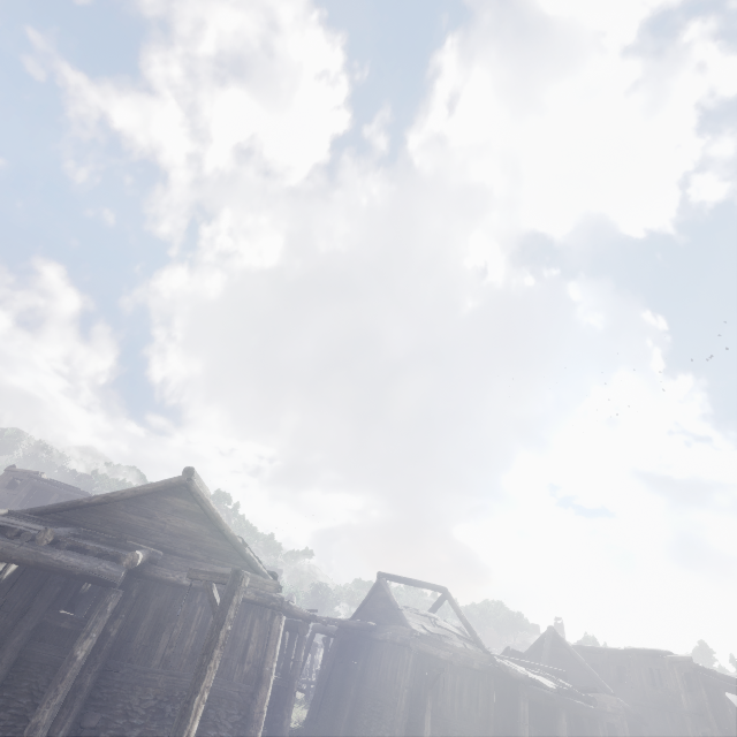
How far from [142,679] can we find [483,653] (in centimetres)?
1700

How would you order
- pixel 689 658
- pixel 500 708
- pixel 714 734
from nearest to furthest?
pixel 500 708
pixel 714 734
pixel 689 658

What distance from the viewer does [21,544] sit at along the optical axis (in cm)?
971

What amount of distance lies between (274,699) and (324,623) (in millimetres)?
4593

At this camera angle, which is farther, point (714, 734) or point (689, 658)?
point (689, 658)

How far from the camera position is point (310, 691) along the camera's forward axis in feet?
110

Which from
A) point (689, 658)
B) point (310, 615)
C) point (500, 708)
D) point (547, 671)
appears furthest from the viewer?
point (689, 658)

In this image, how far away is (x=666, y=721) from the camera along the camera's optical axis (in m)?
23.0

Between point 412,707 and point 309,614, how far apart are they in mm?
6510

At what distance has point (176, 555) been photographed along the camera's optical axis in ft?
41.5

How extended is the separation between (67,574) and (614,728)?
94.8ft

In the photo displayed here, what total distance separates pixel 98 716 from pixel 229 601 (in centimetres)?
708

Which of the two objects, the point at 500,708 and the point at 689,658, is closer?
the point at 500,708

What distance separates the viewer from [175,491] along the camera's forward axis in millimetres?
13492

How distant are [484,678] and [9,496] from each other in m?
38.8

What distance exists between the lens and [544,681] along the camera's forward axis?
1795cm

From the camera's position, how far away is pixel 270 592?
1292cm

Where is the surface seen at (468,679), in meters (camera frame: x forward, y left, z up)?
(18.92, -5.11, -15.99)

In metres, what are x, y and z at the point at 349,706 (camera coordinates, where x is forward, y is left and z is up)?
(20.03, 1.03, -18.37)

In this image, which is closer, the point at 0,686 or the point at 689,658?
the point at 0,686

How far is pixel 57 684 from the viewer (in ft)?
27.9

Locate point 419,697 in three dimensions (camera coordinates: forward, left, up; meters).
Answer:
(17.61, -2.45, -15.71)

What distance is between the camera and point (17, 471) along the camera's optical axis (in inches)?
1271
